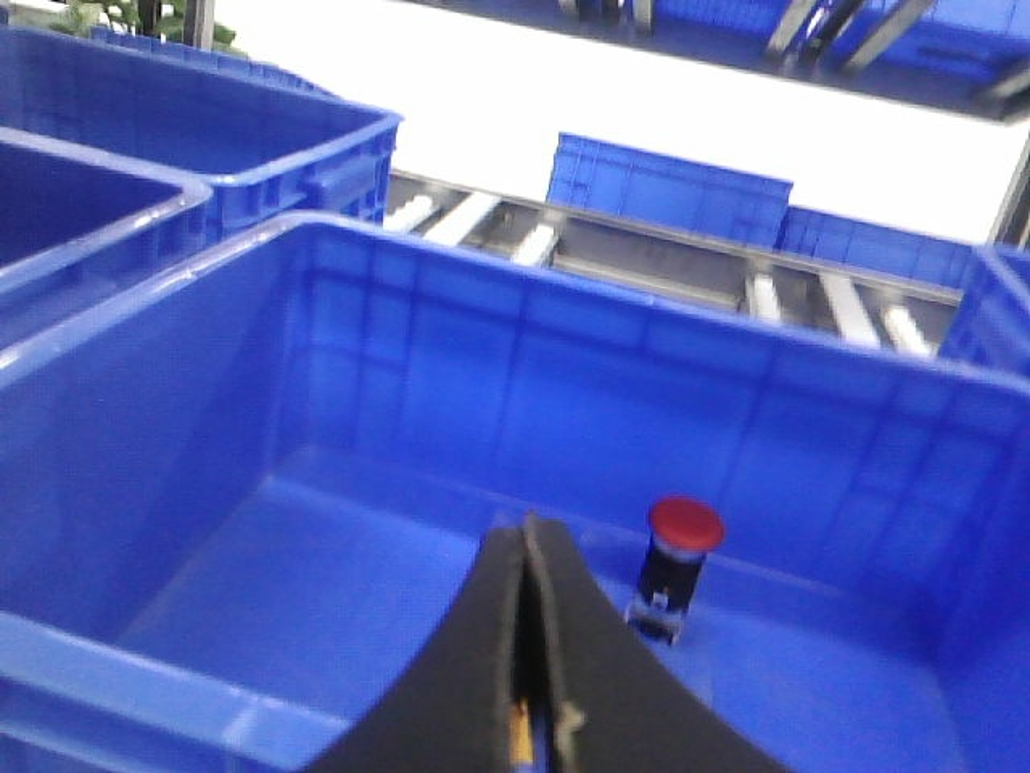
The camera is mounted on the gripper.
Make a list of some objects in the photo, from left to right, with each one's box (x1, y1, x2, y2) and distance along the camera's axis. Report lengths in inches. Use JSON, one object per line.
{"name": "blue plastic bin", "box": [0, 214, 1030, 773], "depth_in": 18.0}
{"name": "blue plastic bin", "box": [0, 27, 399, 237], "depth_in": 31.0}
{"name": "blue plastic bin", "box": [0, 127, 211, 346], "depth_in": 19.2}
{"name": "blue plastic bin", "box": [547, 134, 792, 246], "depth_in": 56.8}
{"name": "blue plastic bin", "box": [777, 208, 975, 288], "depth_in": 67.8}

